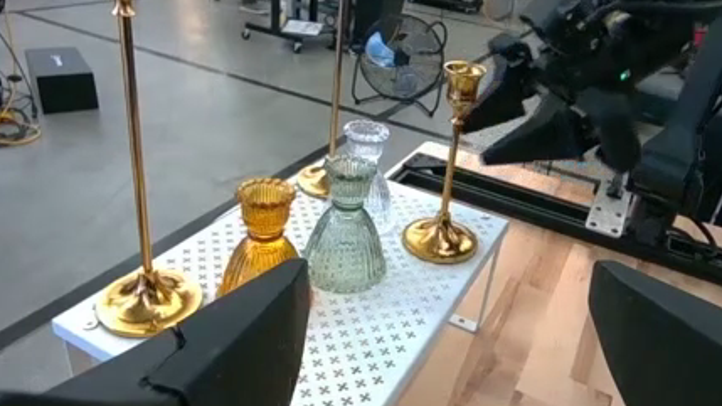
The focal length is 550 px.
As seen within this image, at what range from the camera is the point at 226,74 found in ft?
11.598

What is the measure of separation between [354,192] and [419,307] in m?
0.108

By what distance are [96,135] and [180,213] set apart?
85.6 centimetres

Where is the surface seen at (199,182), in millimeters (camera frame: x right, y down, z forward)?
(-688, -88, 2396)

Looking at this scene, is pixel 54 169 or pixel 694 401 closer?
pixel 694 401

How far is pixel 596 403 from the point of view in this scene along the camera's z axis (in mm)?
530

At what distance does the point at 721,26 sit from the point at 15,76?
3.229 meters

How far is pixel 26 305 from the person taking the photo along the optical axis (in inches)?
67.80

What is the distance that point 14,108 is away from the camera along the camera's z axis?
2819 millimetres

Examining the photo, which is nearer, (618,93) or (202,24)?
(618,93)

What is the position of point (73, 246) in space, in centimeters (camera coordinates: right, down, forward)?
(-100.1, 15.1, 198.4)

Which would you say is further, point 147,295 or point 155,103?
point 155,103

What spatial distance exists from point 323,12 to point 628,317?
4.706 meters

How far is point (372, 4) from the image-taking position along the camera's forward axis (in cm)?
381.5

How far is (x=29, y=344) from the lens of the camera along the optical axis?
1.595 m

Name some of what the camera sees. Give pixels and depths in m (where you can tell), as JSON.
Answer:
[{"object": "grey-green glass holder", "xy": [345, 236]}, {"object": "squat amber-brass holder", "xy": [263, 218], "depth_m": 0.337}, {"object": "clear glass holder", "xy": [366, 149]}]

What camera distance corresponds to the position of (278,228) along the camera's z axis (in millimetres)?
346

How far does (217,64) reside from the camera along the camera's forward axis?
367.9cm
